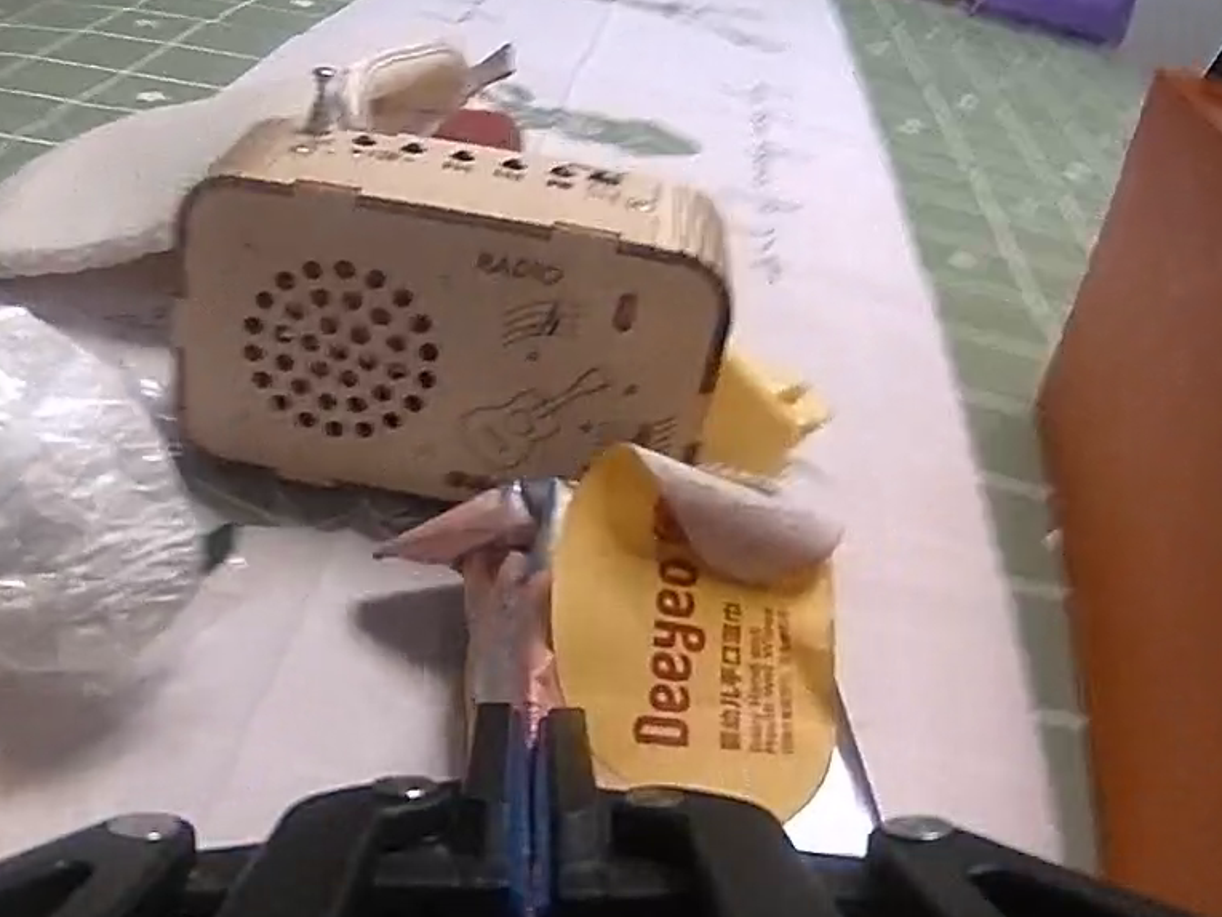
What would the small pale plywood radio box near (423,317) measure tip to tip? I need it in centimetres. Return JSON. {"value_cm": 11.2}
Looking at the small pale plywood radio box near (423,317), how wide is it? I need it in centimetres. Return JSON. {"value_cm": 7.6}
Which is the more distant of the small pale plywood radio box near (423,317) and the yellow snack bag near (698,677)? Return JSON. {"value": "small pale plywood radio box"}
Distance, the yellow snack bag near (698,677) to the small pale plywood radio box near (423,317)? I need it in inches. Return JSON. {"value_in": 4.5}
